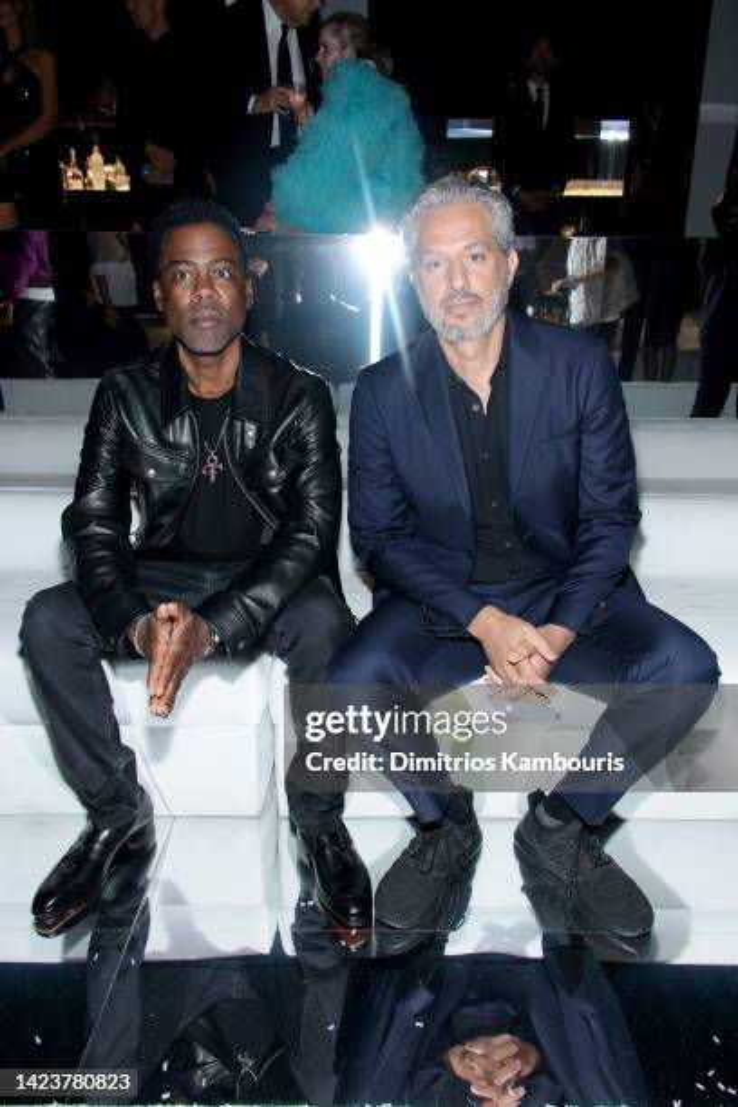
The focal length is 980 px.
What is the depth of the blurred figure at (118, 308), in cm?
284.8
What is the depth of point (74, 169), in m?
7.277
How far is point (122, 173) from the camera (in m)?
7.082
